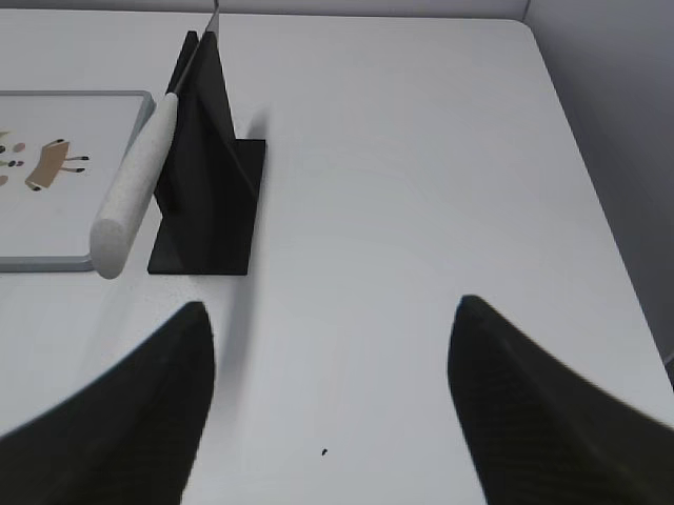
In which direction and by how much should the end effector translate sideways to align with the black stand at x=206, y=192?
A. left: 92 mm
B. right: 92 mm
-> A
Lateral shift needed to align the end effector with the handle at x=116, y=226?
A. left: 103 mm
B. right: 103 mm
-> A
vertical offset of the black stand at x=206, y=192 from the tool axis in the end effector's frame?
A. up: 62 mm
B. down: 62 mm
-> B
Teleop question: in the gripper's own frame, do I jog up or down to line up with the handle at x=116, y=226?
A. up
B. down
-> B
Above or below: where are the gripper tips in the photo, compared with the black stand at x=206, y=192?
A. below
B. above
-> A
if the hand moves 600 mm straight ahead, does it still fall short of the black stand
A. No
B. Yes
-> A
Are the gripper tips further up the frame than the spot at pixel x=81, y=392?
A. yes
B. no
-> A
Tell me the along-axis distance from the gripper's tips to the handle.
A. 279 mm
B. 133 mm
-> B
